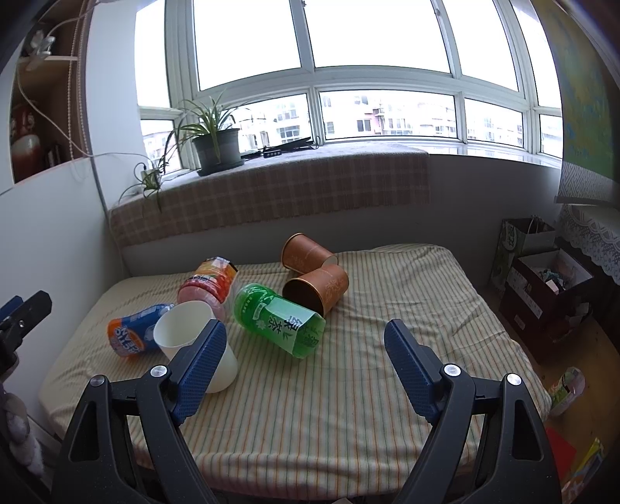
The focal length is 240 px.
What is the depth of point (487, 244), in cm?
59.6
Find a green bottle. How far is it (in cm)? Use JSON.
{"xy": [295, 328], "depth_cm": 25.7}
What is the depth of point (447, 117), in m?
1.074
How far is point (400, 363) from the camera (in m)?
0.088
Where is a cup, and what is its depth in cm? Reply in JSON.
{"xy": [179, 326], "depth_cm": 25.4}
